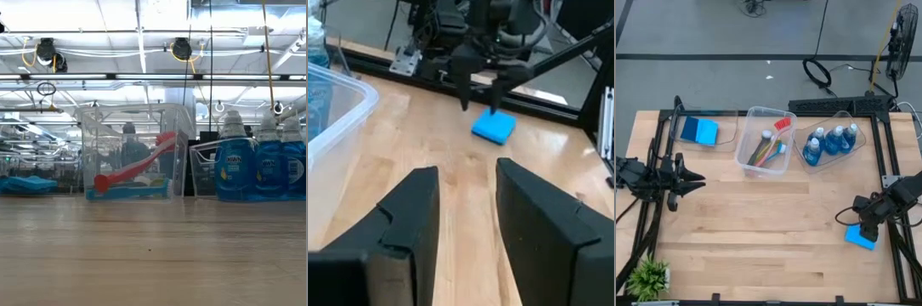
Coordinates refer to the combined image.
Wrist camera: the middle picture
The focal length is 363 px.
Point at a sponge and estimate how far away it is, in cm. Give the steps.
Position in the image: (494, 127)
Endpoints: (478, 118), (510, 132)
Size in pixels = sqrt((510 - 478)^2 + (132 - 118)^2) = 35 px
Actual size: about 6.5 cm
Distance from the camera = focal length * actual size / size in pixels = 363 * 6.5 / 35 = 67.4 cm
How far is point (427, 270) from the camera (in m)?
0.08
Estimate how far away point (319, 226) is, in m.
0.38
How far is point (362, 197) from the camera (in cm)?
43.8
